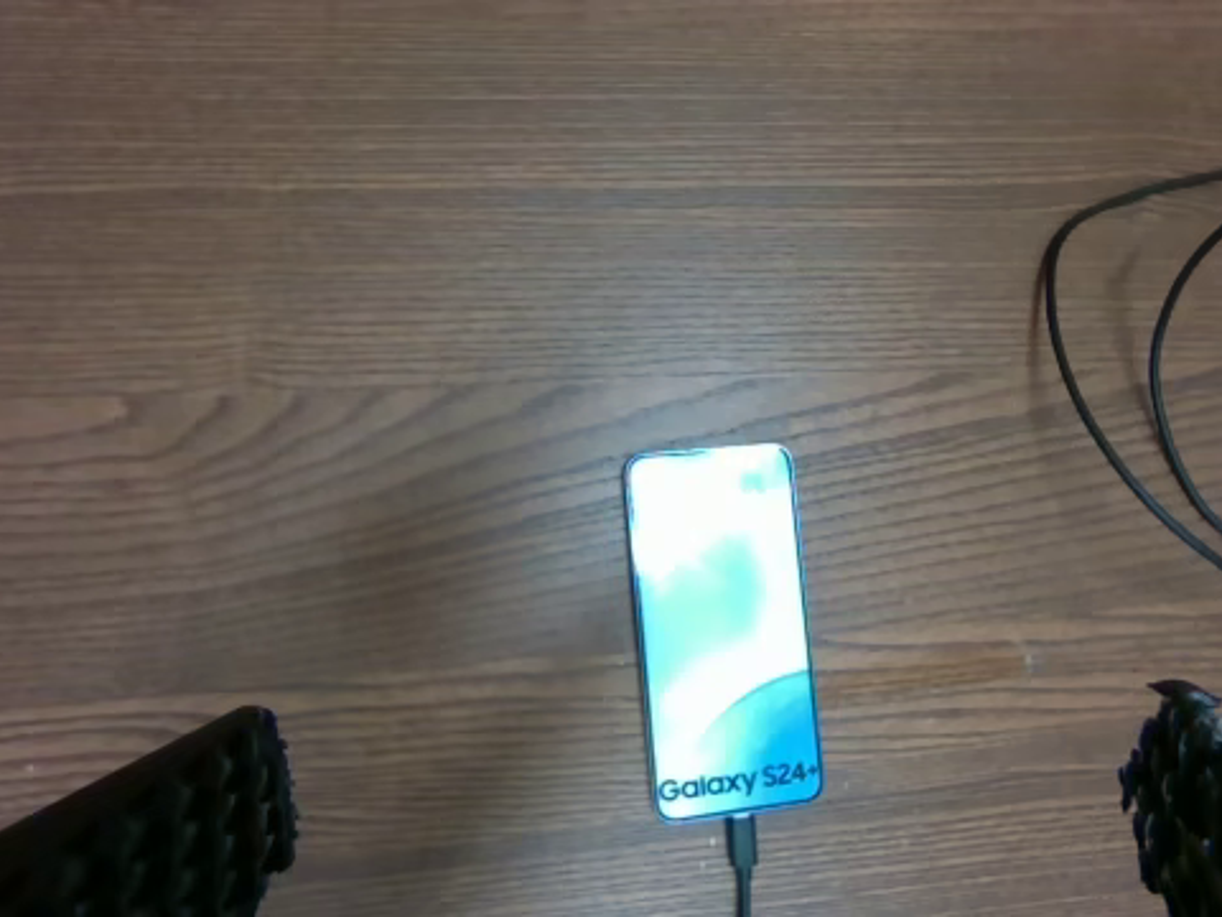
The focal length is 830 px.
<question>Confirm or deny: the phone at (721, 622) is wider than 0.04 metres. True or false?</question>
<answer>True.</answer>
